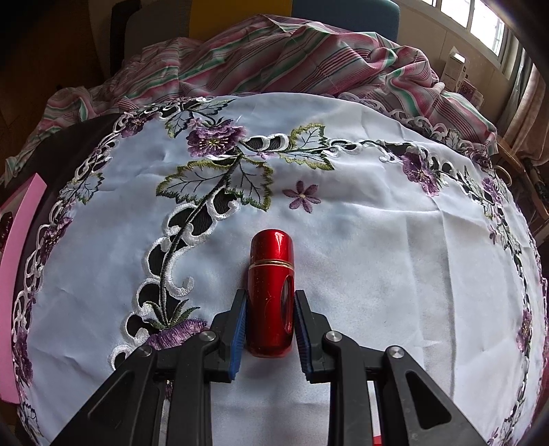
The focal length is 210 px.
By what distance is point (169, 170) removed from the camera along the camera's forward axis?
0.162 metres

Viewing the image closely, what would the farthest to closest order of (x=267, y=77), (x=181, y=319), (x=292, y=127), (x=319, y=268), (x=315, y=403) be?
(x=267, y=77) → (x=292, y=127) → (x=319, y=268) → (x=181, y=319) → (x=315, y=403)

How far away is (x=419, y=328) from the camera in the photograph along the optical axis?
11.2cm

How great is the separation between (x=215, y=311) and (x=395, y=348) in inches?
3.86

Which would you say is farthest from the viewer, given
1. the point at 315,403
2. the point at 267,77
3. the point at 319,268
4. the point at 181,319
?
the point at 267,77

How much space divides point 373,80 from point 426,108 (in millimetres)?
103

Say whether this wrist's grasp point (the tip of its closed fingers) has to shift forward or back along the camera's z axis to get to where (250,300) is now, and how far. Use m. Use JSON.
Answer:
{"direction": "back", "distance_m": 0.018}

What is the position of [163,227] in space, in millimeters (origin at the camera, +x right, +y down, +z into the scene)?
(-80, -9, 144)

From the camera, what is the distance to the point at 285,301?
0.108 meters

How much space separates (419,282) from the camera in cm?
12.9

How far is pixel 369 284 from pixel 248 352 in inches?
3.50

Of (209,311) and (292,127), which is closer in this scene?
(209,311)

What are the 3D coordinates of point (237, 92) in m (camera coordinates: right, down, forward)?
(-0.068, -0.315, 0.368)

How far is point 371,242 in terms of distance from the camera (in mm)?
144

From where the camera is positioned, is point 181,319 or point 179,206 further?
point 179,206

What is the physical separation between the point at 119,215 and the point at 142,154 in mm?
84

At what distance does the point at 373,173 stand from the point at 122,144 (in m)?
0.287

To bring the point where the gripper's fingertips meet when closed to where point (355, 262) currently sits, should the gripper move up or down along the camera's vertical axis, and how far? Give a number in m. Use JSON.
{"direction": "up", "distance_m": 0.020}

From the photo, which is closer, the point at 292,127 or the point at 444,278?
the point at 444,278

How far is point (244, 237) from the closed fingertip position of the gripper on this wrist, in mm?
45

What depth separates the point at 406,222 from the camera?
0.498 feet

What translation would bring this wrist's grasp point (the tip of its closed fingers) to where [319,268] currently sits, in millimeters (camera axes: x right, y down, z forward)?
(31, -18, 5)

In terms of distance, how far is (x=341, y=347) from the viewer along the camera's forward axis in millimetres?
70

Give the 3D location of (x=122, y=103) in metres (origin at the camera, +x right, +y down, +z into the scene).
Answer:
(-0.334, -0.310, 0.314)

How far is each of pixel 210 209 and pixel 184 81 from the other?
0.443 meters

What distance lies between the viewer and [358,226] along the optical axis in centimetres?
15.1

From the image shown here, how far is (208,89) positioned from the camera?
38.2 centimetres
